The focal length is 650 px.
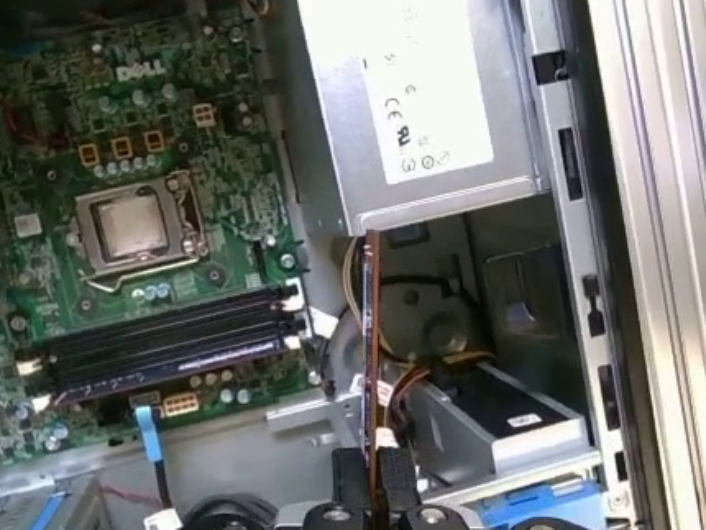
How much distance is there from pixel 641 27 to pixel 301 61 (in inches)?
10.96

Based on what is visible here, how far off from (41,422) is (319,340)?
0.168 metres

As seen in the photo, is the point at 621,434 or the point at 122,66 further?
the point at 122,66

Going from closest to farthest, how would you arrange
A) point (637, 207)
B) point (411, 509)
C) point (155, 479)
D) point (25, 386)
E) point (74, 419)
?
point (411, 509)
point (25, 386)
point (74, 419)
point (155, 479)
point (637, 207)

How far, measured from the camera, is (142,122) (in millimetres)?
364

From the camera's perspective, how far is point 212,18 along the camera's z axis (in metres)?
0.368

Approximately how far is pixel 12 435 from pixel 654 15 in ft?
1.562

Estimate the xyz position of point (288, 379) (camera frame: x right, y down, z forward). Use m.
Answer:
(-0.039, 0.069, 0.388)

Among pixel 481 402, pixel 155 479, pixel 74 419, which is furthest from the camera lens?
pixel 155 479

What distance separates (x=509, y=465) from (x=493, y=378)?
0.271ft

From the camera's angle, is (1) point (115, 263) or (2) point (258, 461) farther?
(2) point (258, 461)

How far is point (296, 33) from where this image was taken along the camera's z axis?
0.258m

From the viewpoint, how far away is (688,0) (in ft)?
1.439

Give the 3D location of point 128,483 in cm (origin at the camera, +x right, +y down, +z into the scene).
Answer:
(-14.0, 13.6, 39.0)

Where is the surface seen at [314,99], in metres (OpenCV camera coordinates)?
(-0.015, -0.063, 0.249)

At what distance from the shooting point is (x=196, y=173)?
1.216ft

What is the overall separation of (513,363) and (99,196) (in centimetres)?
24.7

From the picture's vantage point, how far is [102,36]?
0.359 m

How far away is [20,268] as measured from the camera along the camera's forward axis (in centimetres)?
35.6

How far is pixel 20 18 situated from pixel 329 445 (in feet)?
0.948

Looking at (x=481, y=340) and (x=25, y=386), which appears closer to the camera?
(x=25, y=386)

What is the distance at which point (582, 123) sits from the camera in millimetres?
247

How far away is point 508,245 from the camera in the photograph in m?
0.332
